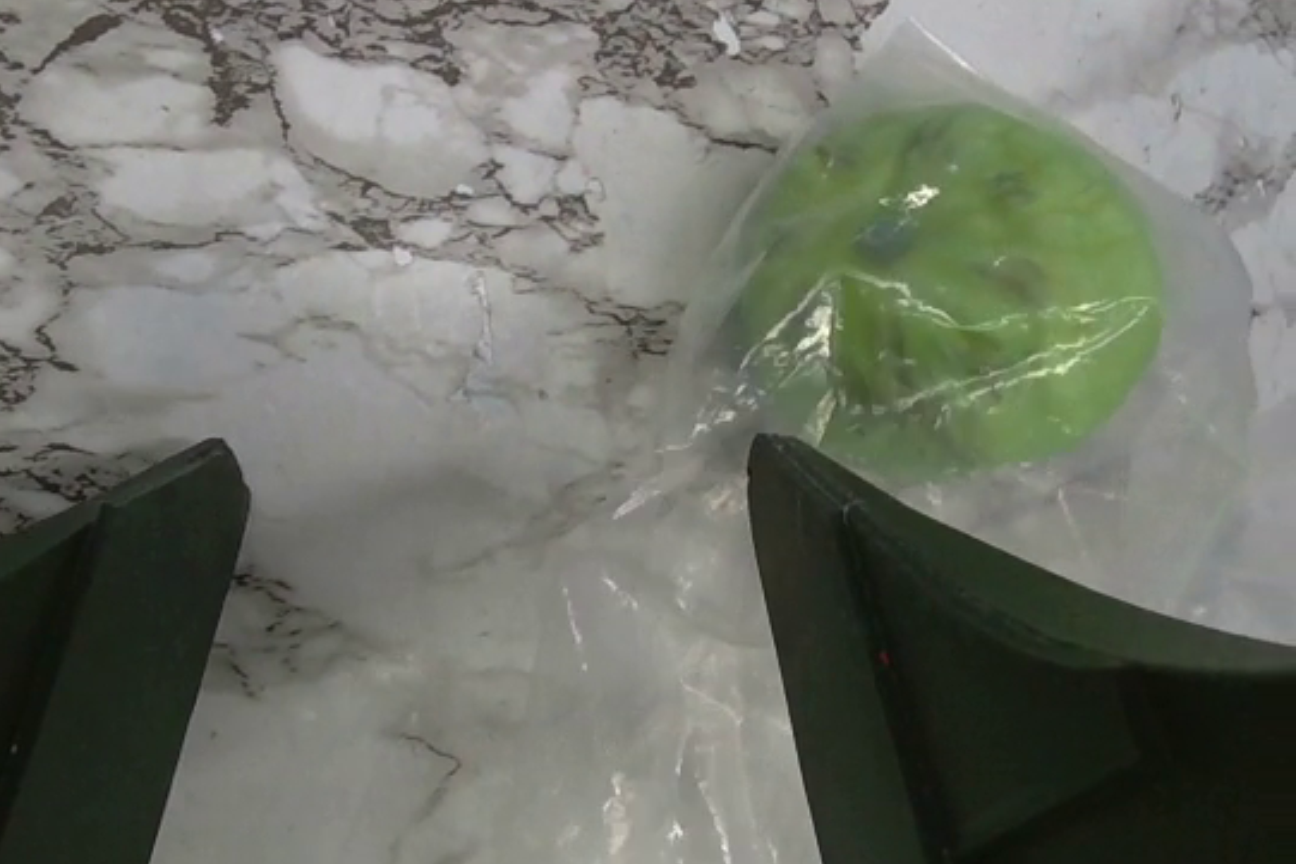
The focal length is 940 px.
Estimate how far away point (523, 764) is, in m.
0.178
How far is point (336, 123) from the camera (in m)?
0.162
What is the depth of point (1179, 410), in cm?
29.1
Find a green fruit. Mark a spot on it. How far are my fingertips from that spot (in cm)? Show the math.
Where the fingertips would meet: pixel (492, 457), depth ≈ 14.9 cm
Green fruit: pixel (947, 314), depth ≈ 15.3 cm
Ahead = object depth - fingertip depth = 15.3 - 14.9 = 0.4 cm
Right of the fingertips ≈ 7.4 cm
Down from the fingertips ≈ -2.3 cm
Distance = sqrt(ahead^2 + right^2 + down^2) = sqrt(0.4^2 + 7.4^2 + (-2.3)^2) = 7.8 cm
